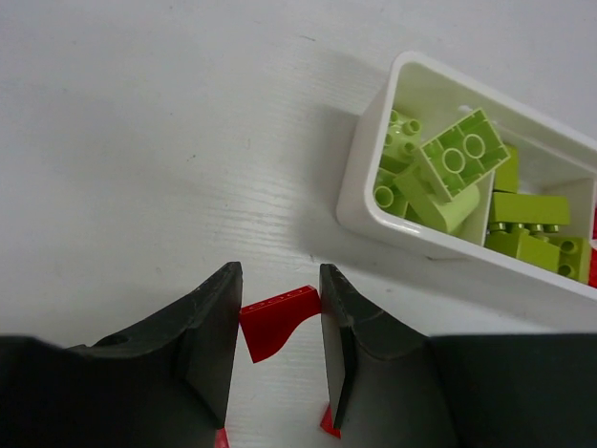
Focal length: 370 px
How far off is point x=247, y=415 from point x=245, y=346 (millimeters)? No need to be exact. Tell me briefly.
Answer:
I get 38 millimeters.
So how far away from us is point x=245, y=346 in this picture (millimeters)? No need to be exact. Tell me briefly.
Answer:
211 millimeters from the camera.
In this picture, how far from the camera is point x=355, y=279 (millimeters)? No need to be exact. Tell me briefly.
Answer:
Somewhere near 237 millimeters.
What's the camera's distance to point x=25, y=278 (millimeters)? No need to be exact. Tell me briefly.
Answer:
Around 185 millimeters.
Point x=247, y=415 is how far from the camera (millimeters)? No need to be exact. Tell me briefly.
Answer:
That's 206 millimeters.
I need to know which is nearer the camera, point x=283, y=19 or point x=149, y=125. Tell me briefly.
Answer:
That would be point x=149, y=125.
